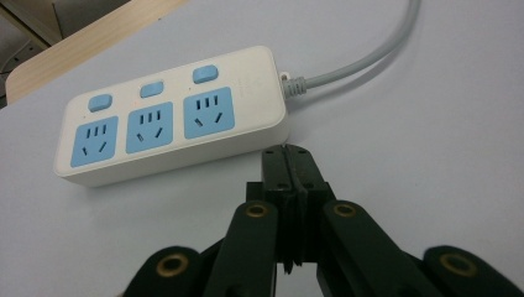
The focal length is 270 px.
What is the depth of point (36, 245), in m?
0.19
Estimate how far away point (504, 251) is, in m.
0.14
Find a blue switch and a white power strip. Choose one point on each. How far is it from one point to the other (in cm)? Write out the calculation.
Blue switch: at (204, 73), depth ≈ 19.0 cm
White power strip: at (197, 114), depth ≈ 17.9 cm
Gap across the image ≈ 3.0 cm
Depth gap = 19.0 - 17.9 = 1.1 cm
Straight-line distance = √(gap across the image² + depth gap²) = √(3.0² + 1.1²) = 3.2 cm
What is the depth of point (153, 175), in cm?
20.1
